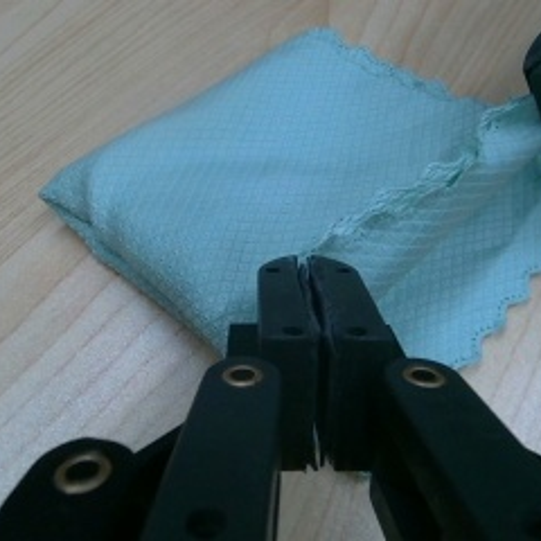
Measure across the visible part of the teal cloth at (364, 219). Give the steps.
Actual size: about 12.7 cm
Edge pixels: (119, 137), (527, 274)
Size in pixels = sqrt((527 - 119)^2 + (274 - 137)^2) = 430 px
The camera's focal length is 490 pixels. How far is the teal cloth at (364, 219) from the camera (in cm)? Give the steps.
Depth = focal length * actual size / size in pixels = 490 * 12.7 / 430 = 14.5 cm
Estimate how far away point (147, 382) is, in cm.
12.9
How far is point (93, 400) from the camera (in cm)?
12.6
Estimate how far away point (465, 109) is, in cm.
17.0
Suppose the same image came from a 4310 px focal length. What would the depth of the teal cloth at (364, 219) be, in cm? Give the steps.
Depth = focal length * actual size / size in pixels = 4310 * 12.7 / 430 = 127.3 cm
